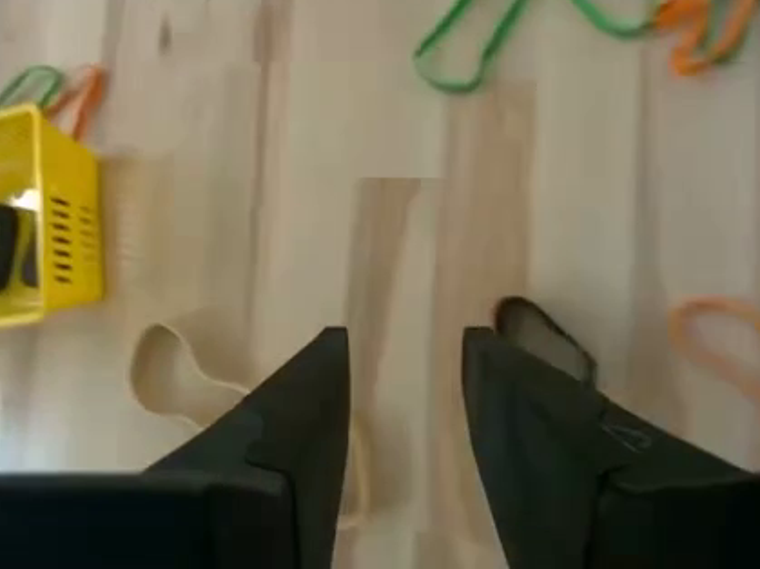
**Question:** How deep is the bright yellow basket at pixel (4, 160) relative to the fingertips, in the gripper's pointing direction? Tell me briefly.
**Answer:** The bright yellow basket: 0.243 meters.

**Question:** distance left right from fingers to the bright yellow basket? Answer in a sentence.
**Answer:** That's 0.217 meters to the left.

